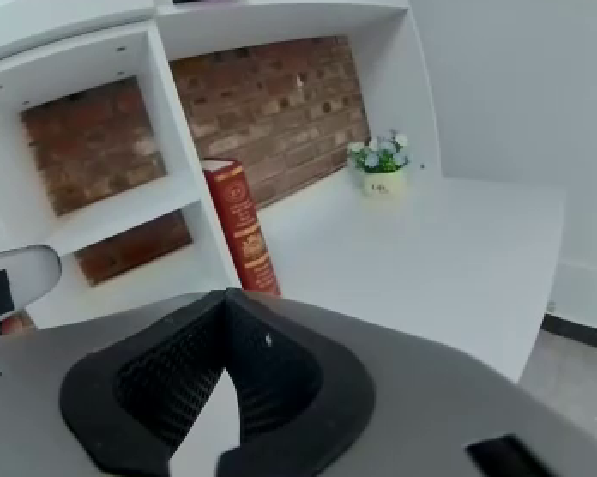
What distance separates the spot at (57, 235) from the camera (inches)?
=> 10.9 inches.
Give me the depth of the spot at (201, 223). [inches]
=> 15.6 inches.
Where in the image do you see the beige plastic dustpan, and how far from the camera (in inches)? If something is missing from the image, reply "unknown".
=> unknown
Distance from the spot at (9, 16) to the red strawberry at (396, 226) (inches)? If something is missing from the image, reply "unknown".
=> unknown
